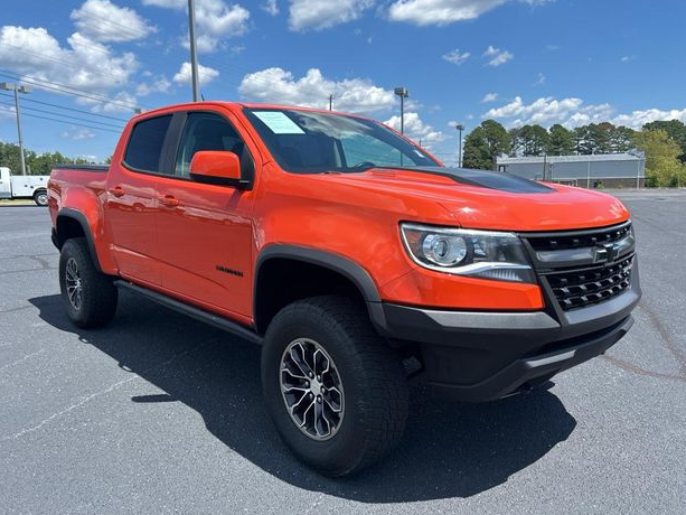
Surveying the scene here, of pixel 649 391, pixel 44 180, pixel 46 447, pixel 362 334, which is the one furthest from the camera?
pixel 44 180

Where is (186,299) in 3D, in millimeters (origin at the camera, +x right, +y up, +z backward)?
(-1094, -293, -3712)

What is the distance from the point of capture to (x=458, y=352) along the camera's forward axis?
7.47ft

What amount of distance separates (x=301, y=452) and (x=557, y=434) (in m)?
1.52

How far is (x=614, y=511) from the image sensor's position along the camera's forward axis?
241 cm

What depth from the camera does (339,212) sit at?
252 cm

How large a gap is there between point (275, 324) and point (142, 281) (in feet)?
6.11

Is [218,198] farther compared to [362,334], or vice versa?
[218,198]

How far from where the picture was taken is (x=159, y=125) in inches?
167

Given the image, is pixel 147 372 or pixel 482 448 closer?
pixel 482 448

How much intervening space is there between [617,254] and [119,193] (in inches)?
142

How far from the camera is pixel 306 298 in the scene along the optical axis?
2860 millimetres

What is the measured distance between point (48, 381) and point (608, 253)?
12.4 feet

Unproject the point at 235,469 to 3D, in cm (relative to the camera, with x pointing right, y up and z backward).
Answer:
(-56, -110, -275)

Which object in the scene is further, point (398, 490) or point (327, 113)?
point (327, 113)

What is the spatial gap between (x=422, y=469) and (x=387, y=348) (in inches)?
30.0

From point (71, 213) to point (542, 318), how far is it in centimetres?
434

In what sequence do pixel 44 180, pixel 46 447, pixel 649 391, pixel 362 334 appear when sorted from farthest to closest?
pixel 44 180, pixel 649 391, pixel 46 447, pixel 362 334

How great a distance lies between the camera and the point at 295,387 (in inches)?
110

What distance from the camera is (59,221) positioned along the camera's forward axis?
521 centimetres

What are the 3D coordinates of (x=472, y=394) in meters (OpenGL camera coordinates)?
(0.57, -0.60, -2.33)

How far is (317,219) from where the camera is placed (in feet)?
8.59

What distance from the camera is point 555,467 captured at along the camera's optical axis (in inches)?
110
